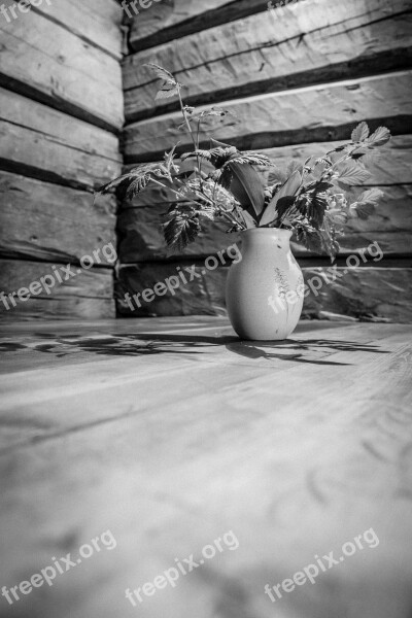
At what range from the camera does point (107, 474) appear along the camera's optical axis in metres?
0.25

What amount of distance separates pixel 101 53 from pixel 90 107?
354mm

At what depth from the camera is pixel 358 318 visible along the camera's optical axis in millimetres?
1914

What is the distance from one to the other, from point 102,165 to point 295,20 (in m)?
1.13

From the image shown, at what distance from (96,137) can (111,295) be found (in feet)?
2.65

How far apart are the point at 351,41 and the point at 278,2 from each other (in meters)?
0.42

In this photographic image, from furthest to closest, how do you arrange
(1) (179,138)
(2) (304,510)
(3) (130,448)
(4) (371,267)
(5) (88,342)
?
(1) (179,138), (4) (371,267), (5) (88,342), (3) (130,448), (2) (304,510)

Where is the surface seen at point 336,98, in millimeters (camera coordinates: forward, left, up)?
(1954, -573, 926)

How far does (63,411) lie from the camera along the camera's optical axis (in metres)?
0.36

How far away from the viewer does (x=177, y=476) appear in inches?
9.7

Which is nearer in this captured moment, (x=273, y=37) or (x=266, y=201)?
(x=266, y=201)

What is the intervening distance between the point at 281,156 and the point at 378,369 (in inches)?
65.6

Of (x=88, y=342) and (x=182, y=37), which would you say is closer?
(x=88, y=342)

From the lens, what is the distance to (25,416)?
35 cm

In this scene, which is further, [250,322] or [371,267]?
[371,267]

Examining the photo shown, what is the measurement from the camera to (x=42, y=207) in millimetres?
1971

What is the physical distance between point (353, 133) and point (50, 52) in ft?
5.70

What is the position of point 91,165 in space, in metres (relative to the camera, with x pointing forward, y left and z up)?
(2.21, 0.57, 0.71)

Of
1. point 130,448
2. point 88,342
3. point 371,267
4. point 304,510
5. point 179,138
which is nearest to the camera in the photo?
point 304,510

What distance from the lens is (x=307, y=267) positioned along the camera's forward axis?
2031 millimetres

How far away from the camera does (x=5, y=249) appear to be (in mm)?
1830

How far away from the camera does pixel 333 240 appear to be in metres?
0.90

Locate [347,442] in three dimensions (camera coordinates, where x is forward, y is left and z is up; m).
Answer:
(0.30, -0.10, -0.09)
